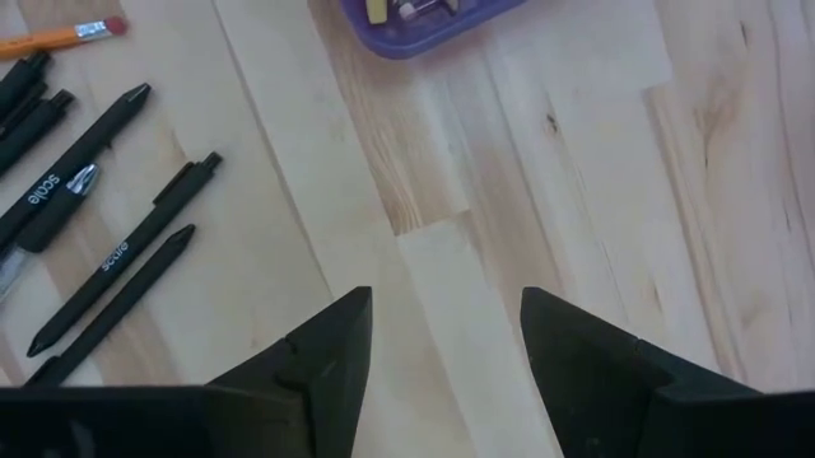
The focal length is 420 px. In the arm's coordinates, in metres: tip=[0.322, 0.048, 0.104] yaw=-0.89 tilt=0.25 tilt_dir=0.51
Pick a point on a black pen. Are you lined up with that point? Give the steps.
Black pen: at (194, 176)
Where the gripper would land: (418, 241)
Gap right in the picture ≈ -0.115 m
Gap up in the picture ≈ 0.035 m
Picture right, in the arm's axes = (cos(yaw), sin(yaw)) = (cos(-0.89), sin(-0.89)) = (0.629, -0.777)
Picture up, in the arm's axes = (-sin(yaw), cos(yaw)) = (0.777, 0.629)
Move = gap right * picture right + gap up * picture up = -0.115 * (0.629, -0.777) + 0.035 * (0.777, 0.629) = (-0.045, 0.111) m
Target = tip + move = (0.322, 0.048) + (-0.045, 0.111) = (0.277, 0.159) m
Length of the move = sqrt((-0.045)^2 + 0.111^2) = 0.120 m
Lined up (within 0.02 m)? 0.120 >= 0.02, so no
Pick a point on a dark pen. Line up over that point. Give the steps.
Dark pen: at (80, 154)
Where the gripper would land: (418, 241)
Gap right in the picture ≈ -0.169 m
Gap up in the picture ≈ 0.046 m
Picture right, in the arm's axes = (cos(yaw), sin(yaw)) = (cos(-0.89), sin(-0.89)) = (0.629, -0.777)
Picture up, in the arm's axes = (-sin(yaw), cos(yaw)) = (0.777, 0.629)
Move = gap right * picture right + gap up * picture up = -0.169 * (0.629, -0.777) + 0.046 * (0.777, 0.629) = (-0.071, 0.160) m
Target = tip + move = (0.322, 0.048) + (-0.071, 0.160) = (0.251, 0.208) m
Length of the move = sqrt((-0.071)^2 + 0.160^2) = 0.175 m
Lined up before moving (within 0.02 m)? 0.175 >= 0.02, so no
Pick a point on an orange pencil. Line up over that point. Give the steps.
Orange pencil: at (83, 32)
Where the gripper would land: (418, 241)
Gap right in the picture ≈ -0.165 m
Gap up in the picture ≈ 0.105 m
Picture right, in the arm's axes = (cos(yaw), sin(yaw)) = (cos(-0.89), sin(-0.89)) = (0.629, -0.777)
Picture up, in the arm's axes = (-sin(yaw), cos(yaw)) = (0.777, 0.629)
Move = gap right * picture right + gap up * picture up = -0.165 * (0.629, -0.777) + 0.105 * (0.777, 0.629) = (-0.022, 0.194) m
Target = tip + move = (0.322, 0.048) + (-0.022, 0.194) = (0.300, 0.242) m
Length of the move = sqrt((-0.022)^2 + 0.194^2) = 0.195 m
Lined up before moving (within 0.02 m)? 0.195 >= 0.02, so no
